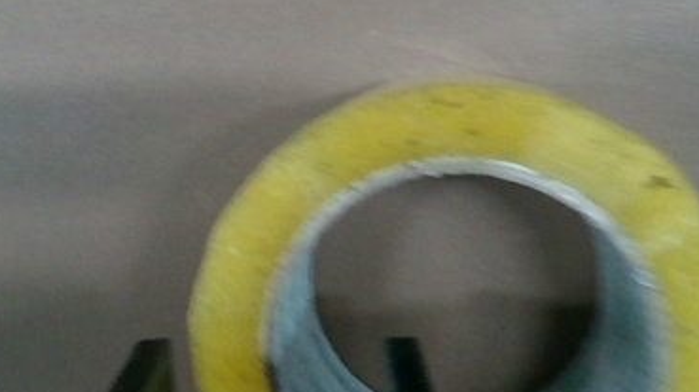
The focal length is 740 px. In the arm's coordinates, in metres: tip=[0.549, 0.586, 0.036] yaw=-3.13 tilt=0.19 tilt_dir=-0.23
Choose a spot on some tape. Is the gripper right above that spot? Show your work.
Tape: pixel (660, 377)
Where the gripper would land: (278, 372)
Gap right in the image ≈ 0.078 m
Gap up in the image ≈ 0.008 m
Image right, in the arm's axes = (cos(yaw), sin(yaw)) = (cos(-3.13), sin(-3.13)) = (-1.000, -0.012)
Image up, in the arm's axes = (-sin(yaw), cos(yaw)) = (0.012, -1.000)
Move = gap right × image right + gap up × image up = 0.078 × (-1.000, -0.012) + 0.008 × (0.012, -1.000) = (-0.078, -0.009) m
Goal = tip + move = (0.549, 0.586) + (-0.078, -0.009) = (0.471, 0.577) m
Length of the move = √((-0.078)² + (-0.009)²) = 0.079 m
Lined up (within 0.02 m)? 0.079 ≥ 0.02, so no
